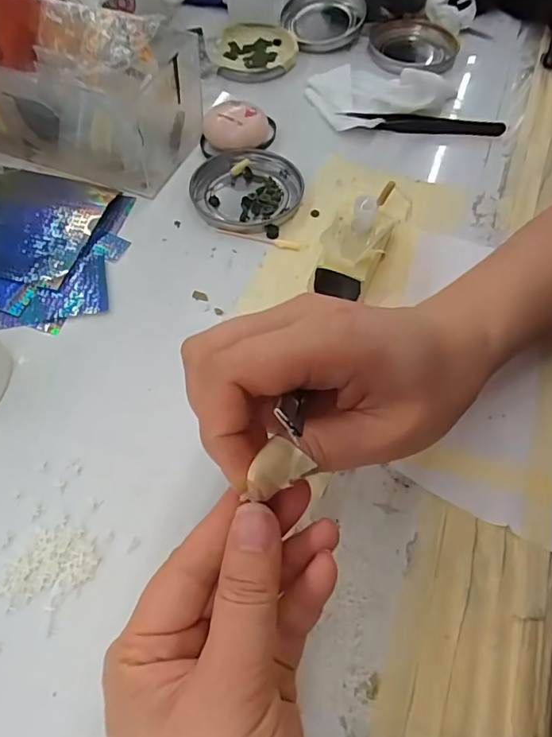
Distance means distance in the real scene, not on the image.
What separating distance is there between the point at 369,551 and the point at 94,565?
12.9cm

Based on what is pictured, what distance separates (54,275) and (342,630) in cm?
26.8

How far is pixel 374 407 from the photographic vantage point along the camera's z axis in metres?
0.179

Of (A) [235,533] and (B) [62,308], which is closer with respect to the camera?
(A) [235,533]

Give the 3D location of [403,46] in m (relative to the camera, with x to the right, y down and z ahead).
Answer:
(0.120, -0.306, 0.489)

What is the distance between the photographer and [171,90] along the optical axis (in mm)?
333

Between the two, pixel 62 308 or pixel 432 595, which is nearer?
pixel 432 595

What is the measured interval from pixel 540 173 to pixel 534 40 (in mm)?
203

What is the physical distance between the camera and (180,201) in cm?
35.2

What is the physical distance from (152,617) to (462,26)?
0.564 m

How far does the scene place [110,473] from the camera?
245 millimetres

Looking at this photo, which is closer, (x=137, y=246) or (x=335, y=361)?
(x=335, y=361)

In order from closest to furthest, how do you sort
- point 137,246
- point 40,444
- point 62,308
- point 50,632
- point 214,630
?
1. point 214,630
2. point 50,632
3. point 40,444
4. point 62,308
5. point 137,246

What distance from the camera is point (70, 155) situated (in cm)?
36.0

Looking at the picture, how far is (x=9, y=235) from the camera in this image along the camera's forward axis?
0.330 meters

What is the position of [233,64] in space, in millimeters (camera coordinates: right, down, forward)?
(-40, -275, 456)

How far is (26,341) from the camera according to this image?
0.287 metres

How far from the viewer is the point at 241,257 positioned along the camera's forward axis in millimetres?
329

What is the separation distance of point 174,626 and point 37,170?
34.9 centimetres

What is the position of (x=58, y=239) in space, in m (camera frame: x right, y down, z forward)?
(-0.147, -0.085, 0.326)

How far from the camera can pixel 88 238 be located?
330 millimetres

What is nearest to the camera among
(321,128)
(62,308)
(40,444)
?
(40,444)

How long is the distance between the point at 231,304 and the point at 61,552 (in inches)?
6.64
